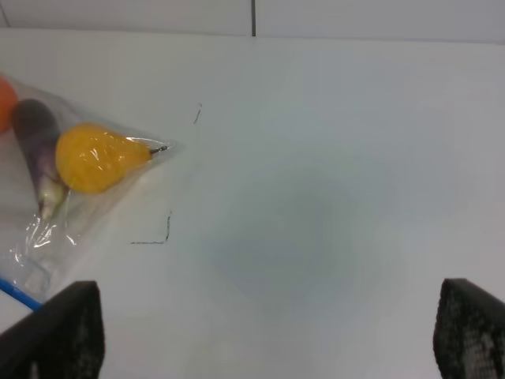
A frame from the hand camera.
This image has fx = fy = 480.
The Euclidean distance from the gripper fingertips to the pear at (x=95, y=157) is 41.1 cm.
